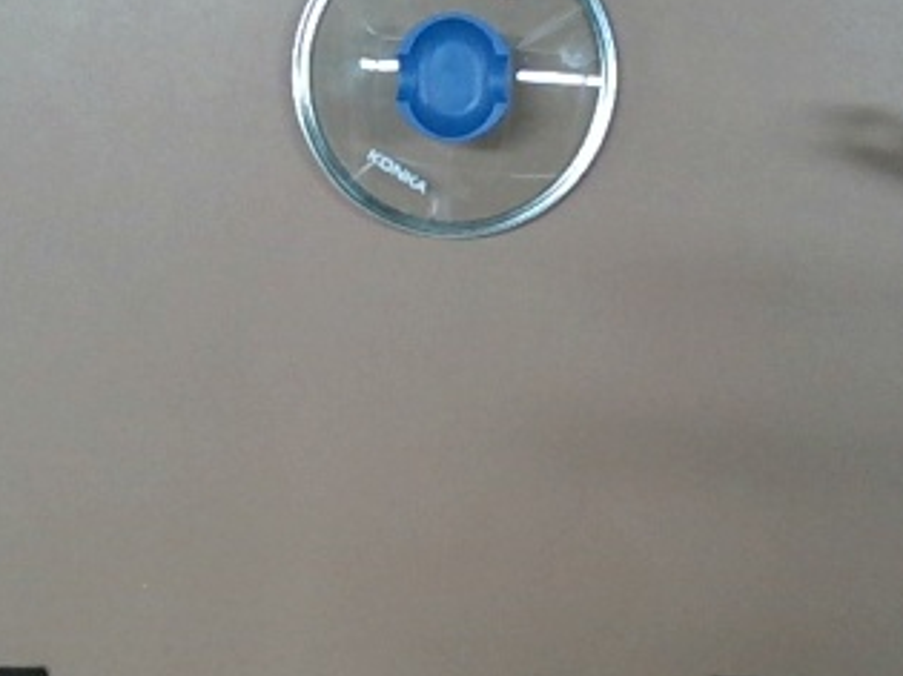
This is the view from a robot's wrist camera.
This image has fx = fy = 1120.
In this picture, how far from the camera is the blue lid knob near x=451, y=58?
21.3 in.

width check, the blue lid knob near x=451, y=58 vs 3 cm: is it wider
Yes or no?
Yes.

